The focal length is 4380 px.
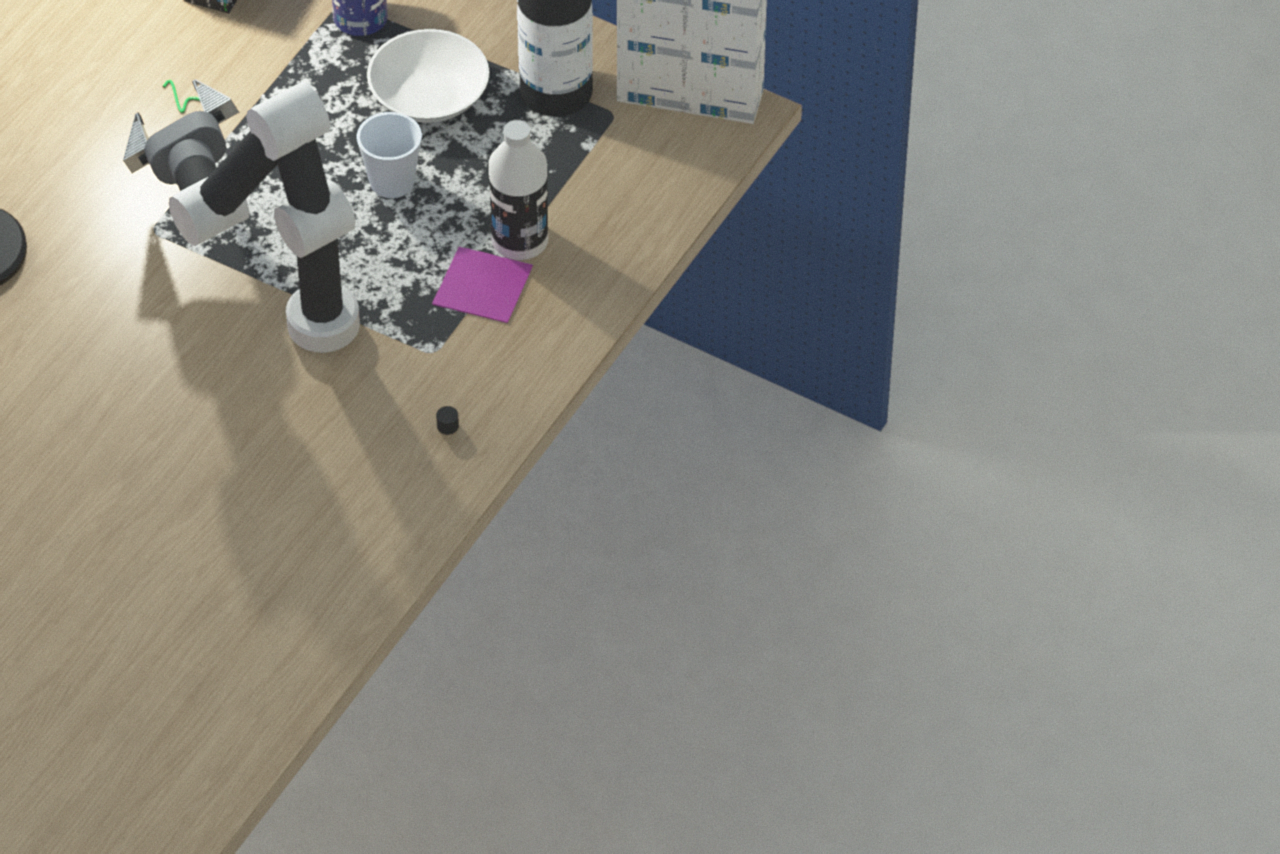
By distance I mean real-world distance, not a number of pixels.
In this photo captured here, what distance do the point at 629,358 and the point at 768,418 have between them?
0.223m

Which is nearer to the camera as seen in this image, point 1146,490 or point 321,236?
point 321,236

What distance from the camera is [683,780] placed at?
18.853ft

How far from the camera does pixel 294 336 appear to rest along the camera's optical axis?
5016mm

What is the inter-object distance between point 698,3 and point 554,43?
0.180m

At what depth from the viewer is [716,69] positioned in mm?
5185

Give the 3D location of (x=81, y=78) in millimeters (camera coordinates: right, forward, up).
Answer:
(-674, 5289, 420)

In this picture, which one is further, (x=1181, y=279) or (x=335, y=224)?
(x=1181, y=279)

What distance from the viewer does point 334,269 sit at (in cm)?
494.4

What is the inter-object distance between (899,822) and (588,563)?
1.923 feet

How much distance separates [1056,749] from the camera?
5.778m

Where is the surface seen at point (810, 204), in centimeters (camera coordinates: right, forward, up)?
(22.7, 583.9, 29.6)

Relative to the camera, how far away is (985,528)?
600.8cm

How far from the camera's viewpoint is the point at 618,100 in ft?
17.273

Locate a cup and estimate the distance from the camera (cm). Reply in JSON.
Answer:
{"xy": [390, 152], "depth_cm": 518.4}

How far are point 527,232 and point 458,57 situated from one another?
317mm

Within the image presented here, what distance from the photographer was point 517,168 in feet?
16.402

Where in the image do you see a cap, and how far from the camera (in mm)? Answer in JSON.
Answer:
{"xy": [447, 420], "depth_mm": 4932}

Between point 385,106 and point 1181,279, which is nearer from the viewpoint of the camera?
point 385,106
